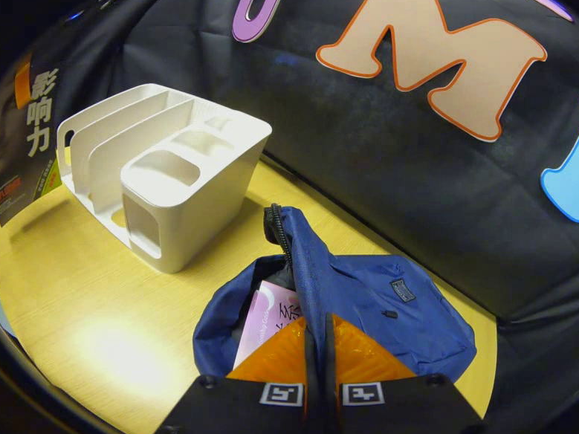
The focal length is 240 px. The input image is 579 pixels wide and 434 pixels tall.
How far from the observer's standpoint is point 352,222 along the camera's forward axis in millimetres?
563

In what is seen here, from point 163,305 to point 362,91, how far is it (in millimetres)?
496

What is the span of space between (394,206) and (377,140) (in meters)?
0.165

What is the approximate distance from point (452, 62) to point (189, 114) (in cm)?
49.4

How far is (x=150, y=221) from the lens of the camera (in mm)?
253

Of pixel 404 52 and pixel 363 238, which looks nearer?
pixel 404 52

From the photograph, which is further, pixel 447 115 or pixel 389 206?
pixel 389 206

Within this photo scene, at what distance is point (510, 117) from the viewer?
23.3cm

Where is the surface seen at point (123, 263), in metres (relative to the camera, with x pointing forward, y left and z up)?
(0.260, 0.230, -0.070)

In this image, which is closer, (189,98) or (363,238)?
(189,98)

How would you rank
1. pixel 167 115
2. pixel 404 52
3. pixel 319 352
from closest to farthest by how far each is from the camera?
pixel 319 352 → pixel 404 52 → pixel 167 115

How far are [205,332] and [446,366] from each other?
34.3 centimetres

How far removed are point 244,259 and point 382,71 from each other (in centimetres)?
43.0

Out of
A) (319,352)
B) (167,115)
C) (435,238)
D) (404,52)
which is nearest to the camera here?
(319,352)

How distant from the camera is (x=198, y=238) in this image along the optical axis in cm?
31.2

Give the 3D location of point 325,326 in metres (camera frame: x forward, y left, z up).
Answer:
(0.118, -0.018, -0.069)

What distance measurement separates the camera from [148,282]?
0.259m

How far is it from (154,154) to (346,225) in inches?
17.24

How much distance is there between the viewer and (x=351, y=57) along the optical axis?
32.7 cm

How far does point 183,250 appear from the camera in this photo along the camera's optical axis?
27.7 cm

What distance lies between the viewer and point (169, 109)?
0.345 metres

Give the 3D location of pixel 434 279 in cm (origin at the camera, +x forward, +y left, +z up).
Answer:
(49.5, -35.6, -18.2)

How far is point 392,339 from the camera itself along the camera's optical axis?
28.5 cm
